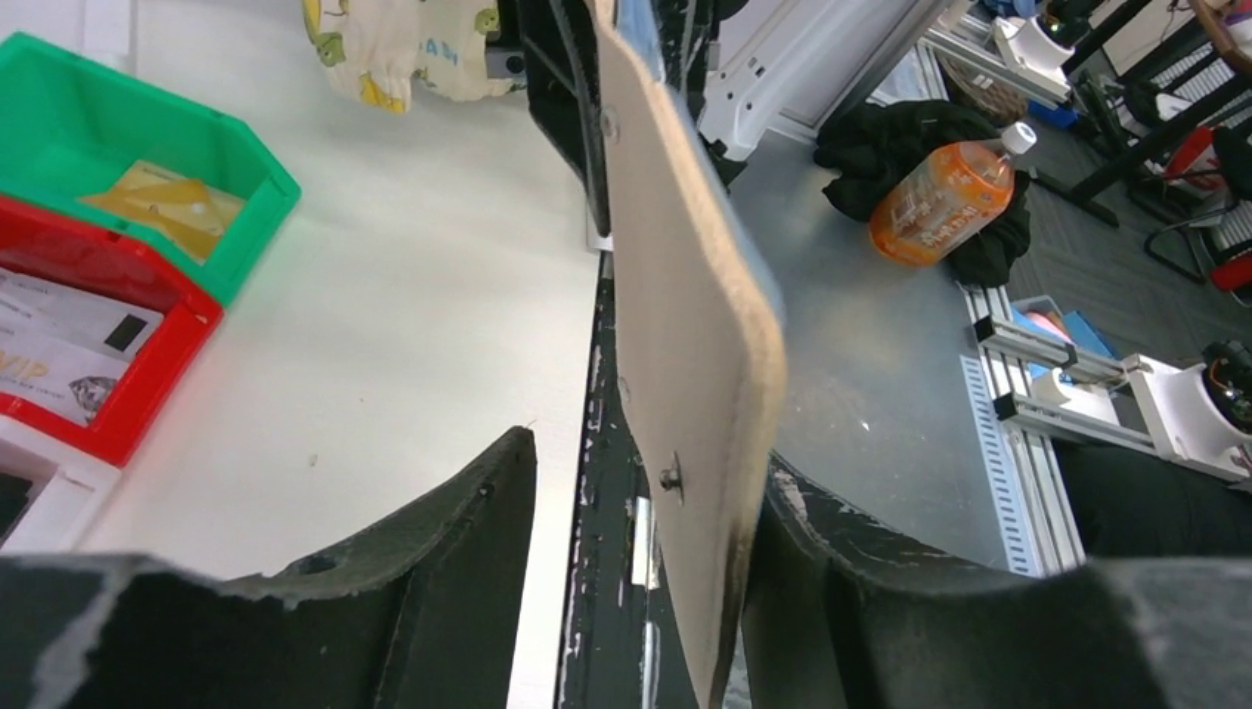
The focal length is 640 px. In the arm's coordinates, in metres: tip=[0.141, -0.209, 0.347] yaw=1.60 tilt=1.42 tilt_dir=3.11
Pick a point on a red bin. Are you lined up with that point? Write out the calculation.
Red bin: pixel (135, 272)
Where the gripper would land if lowered vertically: (453, 627)
Gap right in the picture ≈ -0.229 m
Gap up in the picture ≈ 0.190 m
Picture right, in the arm's axes = (cos(yaw), sin(yaw)) = (cos(1.60), sin(1.60)) = (-0.029, 1.000)
Picture up, in the arm's axes = (-sin(yaw), cos(yaw)) = (-1.000, -0.029)
Move = gap right * picture right + gap up * picture up = -0.229 * (-0.029, 1.000) + 0.190 * (-1.000, -0.029) = (-0.183, -0.235) m
Target = tip + move = (0.141, -0.209) + (-0.183, -0.235) = (-0.042, -0.444) m
Length of the move = sqrt((-0.183)^2 + (-0.235)^2) = 0.298 m
Lined up (within 0.02 m)? 0.298 >= 0.02, so no
